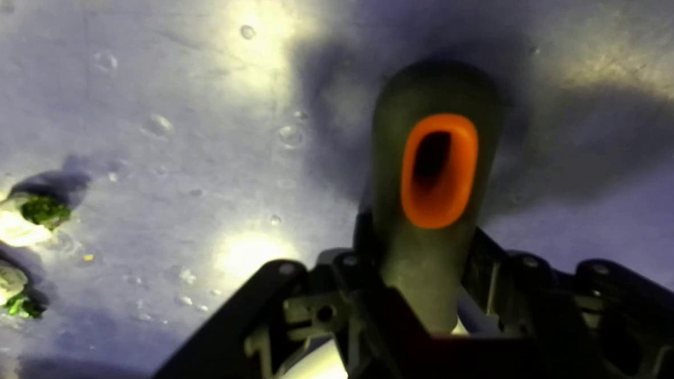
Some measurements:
point 423,20 observed depth (millimetres):
121
the handle at 434,92 observed depth (millimetres):
115
point 624,17 observed depth (millimetres):
118
point 53,95 observed depth (millimetres):
143
point 206,152 observed depth (millimetres):
154
point 38,106 observed depth (millimetres):
146
point 33,46 distance from lens (millimetres):
133
3D dist the handle at 434,92 to point 508,163 (millimetres):
52
